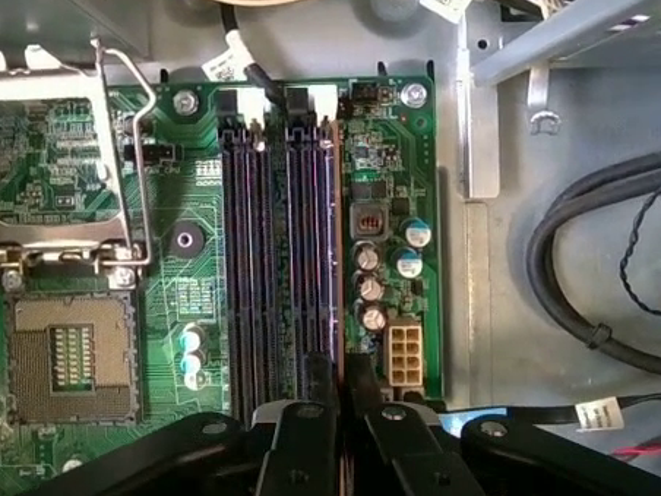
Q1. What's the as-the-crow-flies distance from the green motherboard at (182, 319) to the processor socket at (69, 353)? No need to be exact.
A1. 4 cm

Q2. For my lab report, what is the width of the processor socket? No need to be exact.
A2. 4 cm

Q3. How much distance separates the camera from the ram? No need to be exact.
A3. 18 cm

